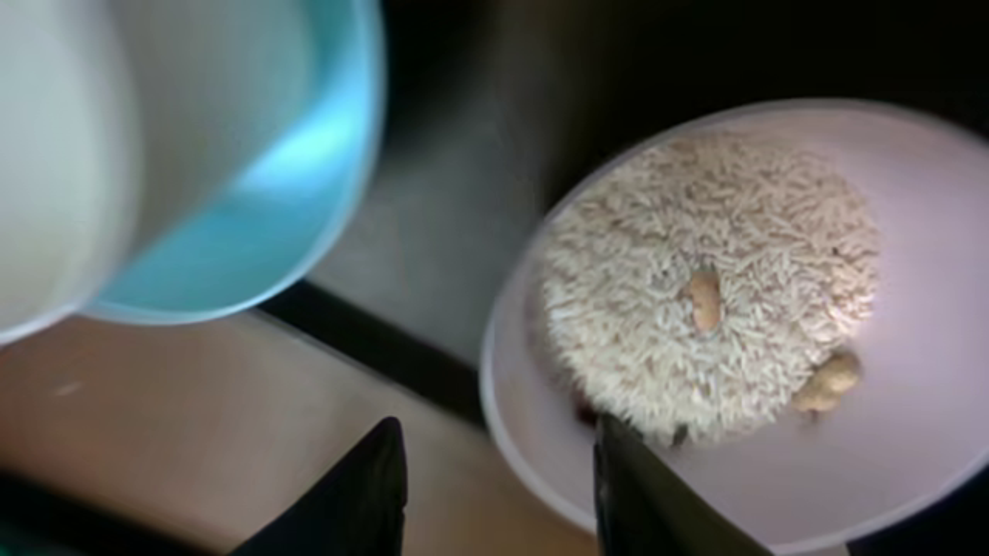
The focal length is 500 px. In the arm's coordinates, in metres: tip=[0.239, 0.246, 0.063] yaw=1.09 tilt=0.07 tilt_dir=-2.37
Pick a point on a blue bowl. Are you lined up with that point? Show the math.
Blue bowl: pixel (244, 247)
Spot straight below the gripper: (502, 337)
Error right in the image ~ -0.068 m
Error up in the image ~ 0.024 m
Image right, in the arm's axes = (cos(yaw), sin(yaw)) = (cos(1.09), sin(1.09)) = (0.462, 0.887)
Image up, in the arm's axes = (-sin(yaw), cos(yaw)) = (-0.887, 0.462)
Move = error right * image right + error up * image up = -0.068 * (0.462, 0.887) + 0.024 * (-0.887, 0.462) = (-0.053, -0.049) m
Target = tip + move = (0.239, 0.246) + (-0.053, -0.049) = (0.186, 0.197) m
Distance to move = sqrt((-0.053)**2 + (-0.049)**2) = 0.072 m
Lined up (within 0.02 m)? 0.072 >= 0.02, so no
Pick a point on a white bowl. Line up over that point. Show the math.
White bowl: pixel (812, 485)
Spot straight below the gripper: (502, 337)
Error right in the image ~ 0.088 m
Error up in the image ~ -0.039 m
Image right, in the arm's axes = (cos(yaw), sin(yaw)) = (cos(1.09), sin(1.09)) = (0.462, 0.887)
Image up, in the arm's axes = (-sin(yaw), cos(yaw)) = (-0.887, 0.462)
Move = error right * image right + error up * image up = 0.088 * (0.462, 0.887) + (-0.039) * (-0.887, 0.462) = (0.075, 0.060) m
Target = tip + move = (0.239, 0.246) + (0.075, 0.060) = (0.314, 0.306) m
Distance to move = sqrt(0.075**2 + 0.060**2) = 0.096 m
Already lined up (within 0.02 m)? 0.096 >= 0.02, so no
